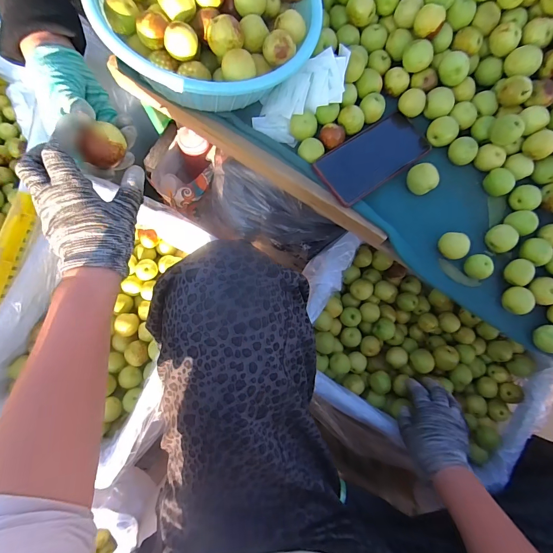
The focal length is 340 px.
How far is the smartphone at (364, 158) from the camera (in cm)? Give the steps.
Opposite edges: (327, 187), (415, 126)
Actual span across the view ≈ 14.6 cm
Span in the image = √((415 - 327)² + (187 - 126)²) = 107 px
Distance = focal length · actual span / span in the image = 340 · 14.6 / 107 = 46.4 cm
